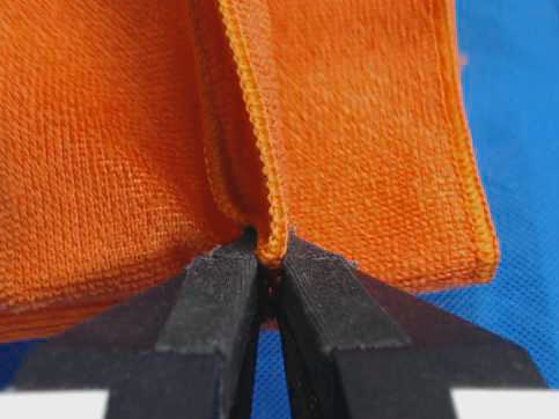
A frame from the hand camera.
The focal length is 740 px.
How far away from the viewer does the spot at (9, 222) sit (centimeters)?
About 17.0 cm
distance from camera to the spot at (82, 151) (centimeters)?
About 17.2 cm
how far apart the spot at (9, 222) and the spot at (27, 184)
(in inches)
About 0.4 in
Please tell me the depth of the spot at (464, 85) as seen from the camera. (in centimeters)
About 20.8 cm
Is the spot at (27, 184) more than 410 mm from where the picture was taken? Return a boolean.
False
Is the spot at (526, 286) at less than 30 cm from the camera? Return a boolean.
True
